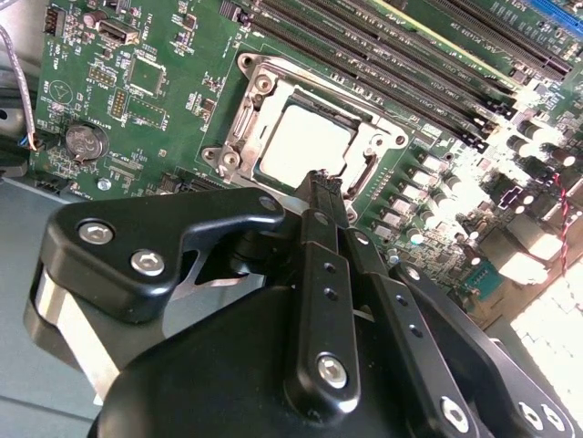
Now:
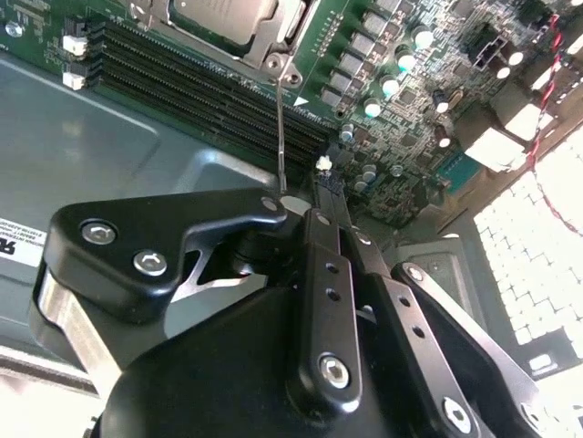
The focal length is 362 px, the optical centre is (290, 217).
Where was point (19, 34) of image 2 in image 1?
[108, 187]
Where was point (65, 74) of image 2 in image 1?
hidden
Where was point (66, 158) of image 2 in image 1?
hidden
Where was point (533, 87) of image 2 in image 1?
[541, 217]
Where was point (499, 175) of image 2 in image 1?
[526, 287]
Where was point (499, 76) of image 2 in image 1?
[517, 212]
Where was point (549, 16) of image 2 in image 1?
[552, 174]
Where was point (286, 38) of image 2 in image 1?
[349, 188]
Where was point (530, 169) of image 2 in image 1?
[554, 283]
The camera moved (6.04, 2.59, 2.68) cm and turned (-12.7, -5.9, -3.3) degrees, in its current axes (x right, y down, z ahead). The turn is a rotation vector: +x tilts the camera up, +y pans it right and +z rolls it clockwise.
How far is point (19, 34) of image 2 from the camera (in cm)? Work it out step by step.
Match in image 1: (108, 187)
Lens distortion: small
Corrected for the turn = (108, 187) rotated by (12.7, 5.9, 3.3) degrees = (150, 97)
Parallax in x = 150 − 19 = 131 px
Pixels from centre = 150 − 290 = -140 px
Depth = (focal length × move right − pixels from centre × move ahead) ÷ parallax = (362 × 6.04 − (-140) × 2.68) ÷ 131 = (2186.48 − (-375.2)) ÷ 131 = 2561.68 ÷ 131 = 19.6 cm
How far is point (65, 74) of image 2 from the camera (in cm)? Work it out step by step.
Match in image 1: hidden, so can't triangulate
Depth by eye ≈ 18.7 cm
